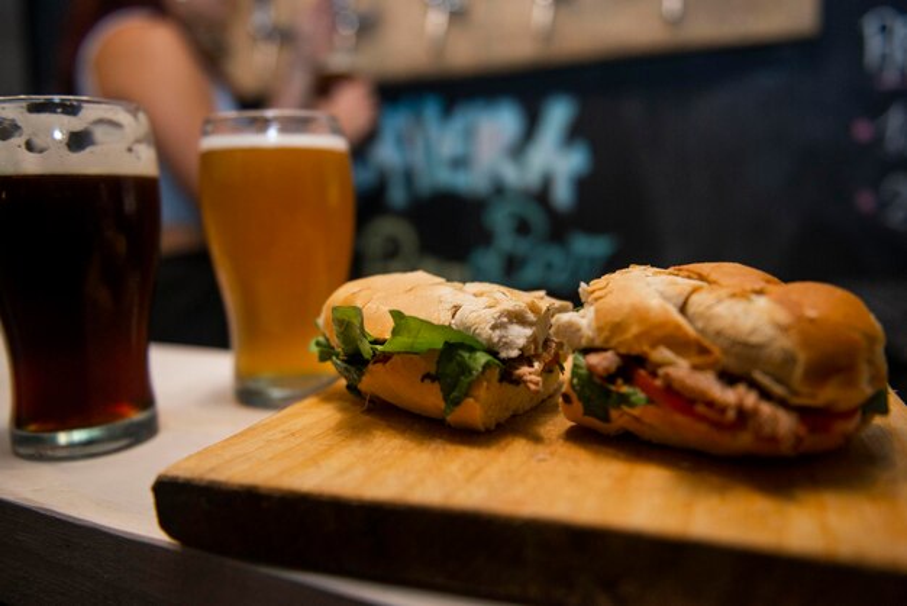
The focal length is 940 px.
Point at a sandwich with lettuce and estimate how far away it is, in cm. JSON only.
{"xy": [445, 347], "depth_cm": 41.1}
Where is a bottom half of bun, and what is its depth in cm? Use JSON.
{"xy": [706, 432], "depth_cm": 36.1}
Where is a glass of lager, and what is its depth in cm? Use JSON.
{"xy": [277, 241], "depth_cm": 53.6}
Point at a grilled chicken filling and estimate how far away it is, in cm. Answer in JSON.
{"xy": [712, 396], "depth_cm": 35.6}
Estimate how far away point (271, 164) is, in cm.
52.5
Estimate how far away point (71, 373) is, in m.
0.459
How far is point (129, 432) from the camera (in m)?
0.472
